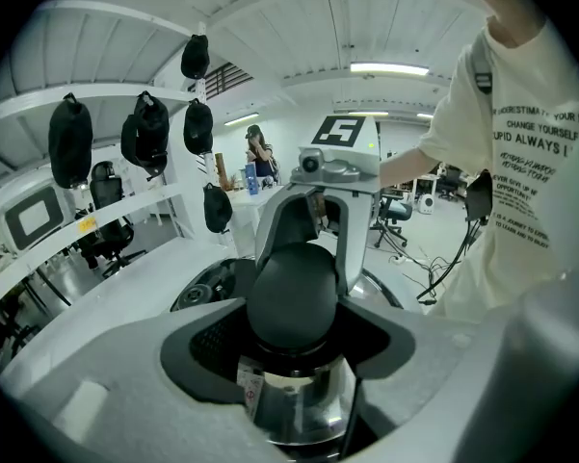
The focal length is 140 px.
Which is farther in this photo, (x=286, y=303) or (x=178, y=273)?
(x=178, y=273)

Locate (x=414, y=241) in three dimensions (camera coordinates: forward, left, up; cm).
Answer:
(167.1, -175.8, -14.8)

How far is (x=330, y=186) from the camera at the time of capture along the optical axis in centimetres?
14.3

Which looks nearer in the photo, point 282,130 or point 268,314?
point 268,314

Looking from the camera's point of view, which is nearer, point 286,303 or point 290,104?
point 286,303

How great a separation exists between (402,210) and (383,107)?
4.300 m

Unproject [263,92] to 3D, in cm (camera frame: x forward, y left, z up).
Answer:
(275.8, 66.4, 346.7)

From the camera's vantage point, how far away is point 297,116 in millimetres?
3567

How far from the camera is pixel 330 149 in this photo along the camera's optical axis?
0.133 meters

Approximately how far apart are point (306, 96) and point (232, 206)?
396.9 centimetres

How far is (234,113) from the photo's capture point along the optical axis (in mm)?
3551

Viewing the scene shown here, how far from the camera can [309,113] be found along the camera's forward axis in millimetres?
3458

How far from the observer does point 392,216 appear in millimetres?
1515

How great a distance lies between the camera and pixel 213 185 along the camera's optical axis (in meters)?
0.667

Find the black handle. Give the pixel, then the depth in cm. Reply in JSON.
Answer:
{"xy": [294, 290], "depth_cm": 9.7}

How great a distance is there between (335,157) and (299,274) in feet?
0.402

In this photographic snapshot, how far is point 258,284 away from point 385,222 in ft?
7.151

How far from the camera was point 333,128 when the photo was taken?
13.7cm
